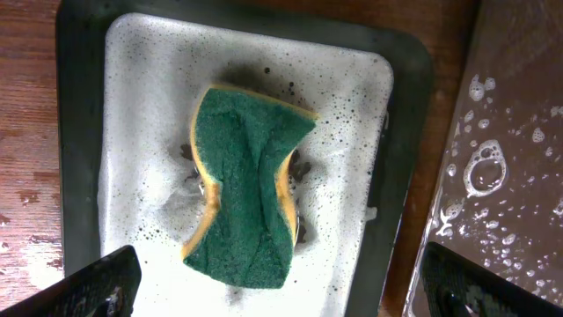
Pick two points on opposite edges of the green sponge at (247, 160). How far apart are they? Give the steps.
Actual size: about 11.1 cm
Opposite edges: (227, 283), (258, 94)
Apparent size = sqrt((258 - 227)^2 + (283 - 94)^2) = 192 px
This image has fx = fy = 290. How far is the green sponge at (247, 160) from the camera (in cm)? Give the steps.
Depth = focal length * actual size / apparent size = 290 * 11.1 / 192 = 16.8 cm
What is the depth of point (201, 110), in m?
0.149
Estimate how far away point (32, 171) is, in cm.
17.7
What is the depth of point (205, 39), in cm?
17.0
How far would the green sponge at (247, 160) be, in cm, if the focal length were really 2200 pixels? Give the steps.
Depth = focal length * actual size / apparent size = 2200 * 11.1 / 192 = 127.2 cm
